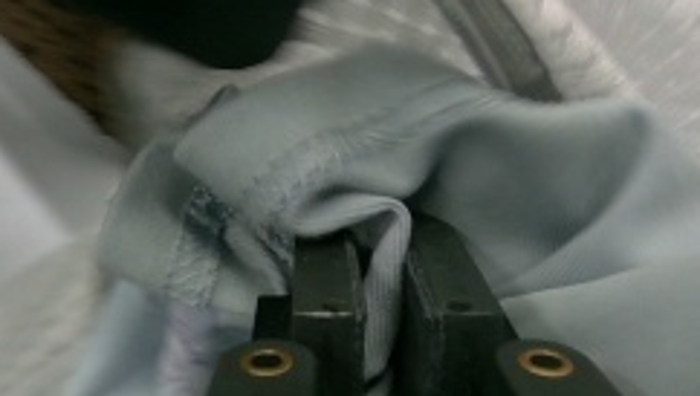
the pale blue garment near (574, 224) camera distance (centimetres): 10
closer: the spot at (111, 160) or the spot at (525, 171): spot at (525, 171)
d(the pale blue garment near (574, 224), the spot at (313, 195)) (centimetres): 4
farthest of the spot at (348, 198) and the spot at (27, 125): spot at (27, 125)
